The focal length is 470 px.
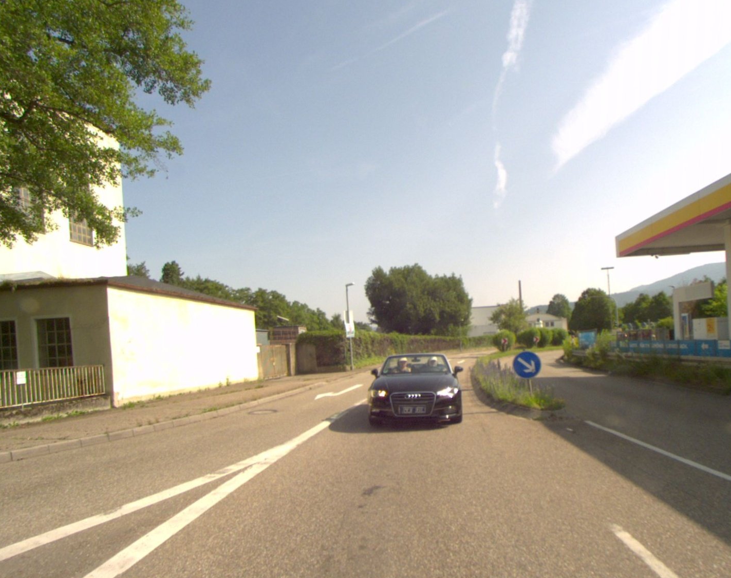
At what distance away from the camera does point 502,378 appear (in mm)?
12228

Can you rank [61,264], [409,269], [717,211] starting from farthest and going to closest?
[409,269]
[61,264]
[717,211]

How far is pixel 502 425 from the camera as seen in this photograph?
867cm

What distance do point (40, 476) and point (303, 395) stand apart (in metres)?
10.0

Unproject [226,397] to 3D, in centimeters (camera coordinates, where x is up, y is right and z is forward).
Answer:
(-357, -444, 1523)

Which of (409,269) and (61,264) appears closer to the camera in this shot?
(61,264)

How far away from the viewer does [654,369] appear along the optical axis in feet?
49.3

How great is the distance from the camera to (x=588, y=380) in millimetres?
16427

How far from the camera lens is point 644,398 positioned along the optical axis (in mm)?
11247

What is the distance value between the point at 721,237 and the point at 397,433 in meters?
15.2

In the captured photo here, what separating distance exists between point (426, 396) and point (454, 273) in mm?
63237

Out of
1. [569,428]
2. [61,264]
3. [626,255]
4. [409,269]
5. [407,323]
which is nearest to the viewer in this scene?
[569,428]

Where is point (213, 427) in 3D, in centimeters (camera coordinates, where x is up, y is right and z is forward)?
(-308, -332, 1034)

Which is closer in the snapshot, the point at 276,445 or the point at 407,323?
the point at 276,445

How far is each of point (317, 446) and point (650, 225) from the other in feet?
46.5

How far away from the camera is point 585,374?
19.2m

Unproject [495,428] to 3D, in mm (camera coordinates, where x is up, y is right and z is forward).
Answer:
(-2614, 2463, 8362)

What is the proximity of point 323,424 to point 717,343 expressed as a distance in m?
12.1

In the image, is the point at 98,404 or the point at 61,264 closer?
the point at 98,404

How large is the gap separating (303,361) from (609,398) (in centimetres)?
2052

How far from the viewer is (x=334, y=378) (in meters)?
23.5

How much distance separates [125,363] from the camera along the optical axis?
13.4 m

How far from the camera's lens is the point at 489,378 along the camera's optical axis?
13.0 meters
